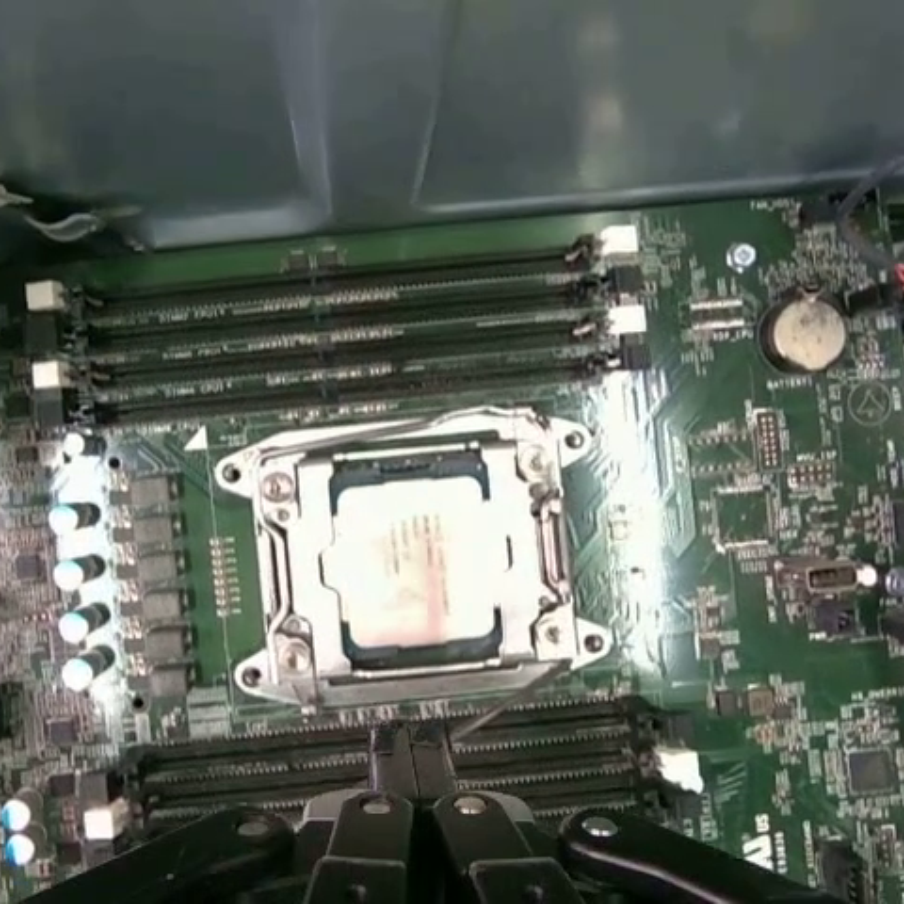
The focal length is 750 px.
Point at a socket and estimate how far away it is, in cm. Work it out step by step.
Pixel: (277, 567)
Endpoints: (260, 572), (566, 543)
Size in pixels = √((566 - 260)² + (572 - 543)²) = 307 px
True size ≈ 8.3 cm
Distance from the camera = focal length × true size / size in pixels = 750 × 8.3 / 307 = 20.3 cm
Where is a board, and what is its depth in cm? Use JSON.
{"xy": [744, 511], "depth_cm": 20.9}
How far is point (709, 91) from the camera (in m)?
0.148
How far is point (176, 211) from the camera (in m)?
0.193
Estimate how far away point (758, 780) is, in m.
0.208
